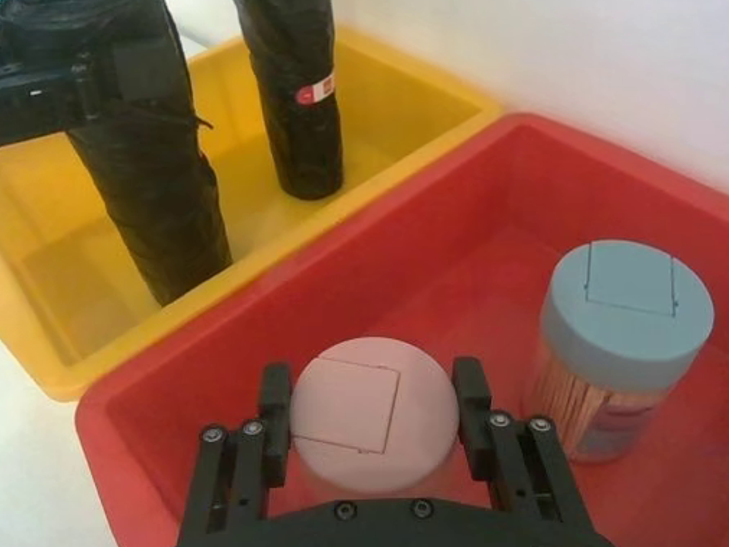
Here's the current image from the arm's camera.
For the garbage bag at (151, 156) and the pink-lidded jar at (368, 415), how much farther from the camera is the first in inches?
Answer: 2.3
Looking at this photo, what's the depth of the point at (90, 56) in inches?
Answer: 7.1
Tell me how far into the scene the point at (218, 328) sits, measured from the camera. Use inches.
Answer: 8.0
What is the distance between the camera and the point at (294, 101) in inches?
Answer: 11.4
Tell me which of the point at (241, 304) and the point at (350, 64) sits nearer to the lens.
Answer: point at (241, 304)
